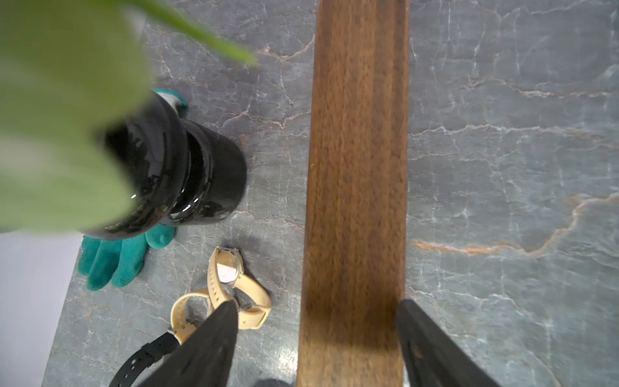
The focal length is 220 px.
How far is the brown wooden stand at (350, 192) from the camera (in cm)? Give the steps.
Actual span ≈ 4.7 cm
Edge pixels: (307, 192), (406, 194)
Span in pixels = sqrt((406 - 307)^2 + (194 - 192)^2) = 99 px
Distance from the camera = focal length * actual span / span in pixels = 220 * 4.7 / 99 = 10.4 cm
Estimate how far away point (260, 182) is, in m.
0.221
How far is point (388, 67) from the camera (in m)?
0.107
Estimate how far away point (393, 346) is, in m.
0.097
